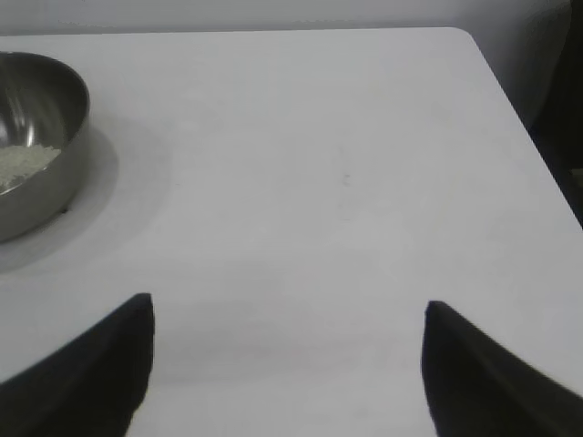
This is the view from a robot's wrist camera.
Operator: Which is farther away in this picture, the spot at <498, 397> or the spot at <162, 189>?
Robot: The spot at <162, 189>.
Operator: From the camera, how far is the spot at <374, 334>? Roughly is fine. Say it as you would aloud.
Robot: Thirty-six centimetres.
Operator: Camera-to-spot at <72, 165> range? Roughly is fine. Say it as you would aloud.
Robot: Forty-one centimetres.
Operator: Looking at this photo, what's the depth of the spot at <107, 394>? Roughly is fine. Say it as you would aloud.
Robot: Nine centimetres.
Operator: Which is more close to camera, the spot at <203, 199> or the spot at <340, 341>?
Robot: The spot at <340, 341>.
